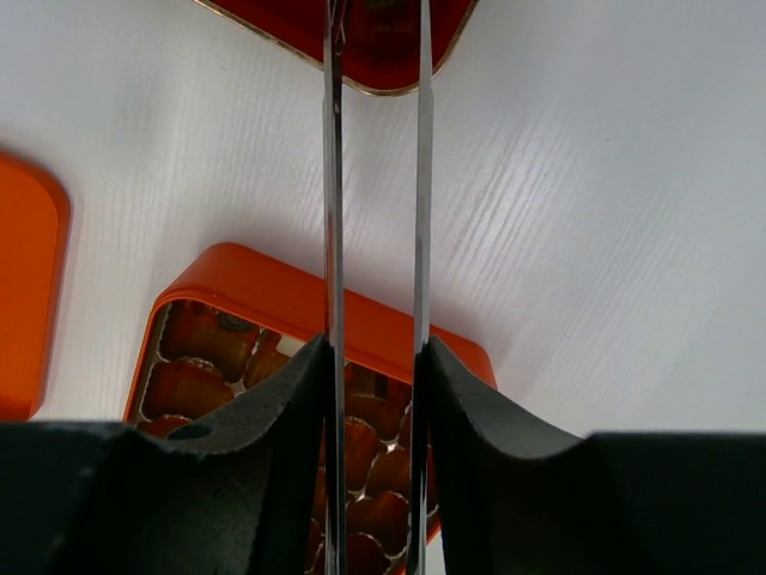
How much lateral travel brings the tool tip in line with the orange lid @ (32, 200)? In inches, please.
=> Left 7 in.
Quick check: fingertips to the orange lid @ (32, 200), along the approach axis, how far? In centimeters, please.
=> 11 cm.
